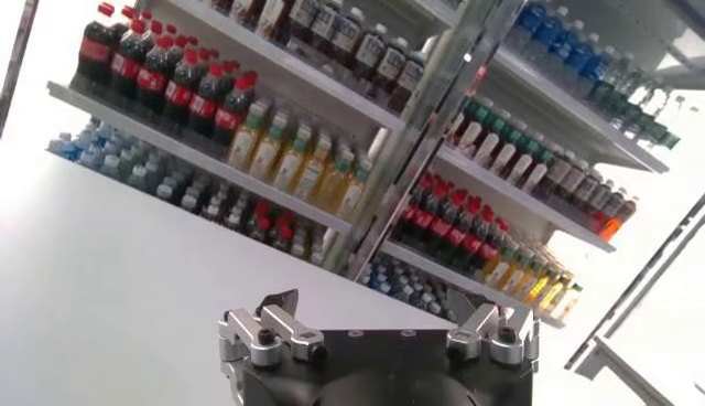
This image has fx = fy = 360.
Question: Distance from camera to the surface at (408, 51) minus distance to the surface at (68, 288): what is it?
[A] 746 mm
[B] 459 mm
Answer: A

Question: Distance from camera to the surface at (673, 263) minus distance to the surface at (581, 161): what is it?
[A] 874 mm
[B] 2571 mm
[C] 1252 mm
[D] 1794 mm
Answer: A

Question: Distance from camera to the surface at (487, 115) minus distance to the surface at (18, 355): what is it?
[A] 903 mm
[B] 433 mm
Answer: A

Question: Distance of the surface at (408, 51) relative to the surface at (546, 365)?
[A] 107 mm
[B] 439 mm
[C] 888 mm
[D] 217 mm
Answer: C

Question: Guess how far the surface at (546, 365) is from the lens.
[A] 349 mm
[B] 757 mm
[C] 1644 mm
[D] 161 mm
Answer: B

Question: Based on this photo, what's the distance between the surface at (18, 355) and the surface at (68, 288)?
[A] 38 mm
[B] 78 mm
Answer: B

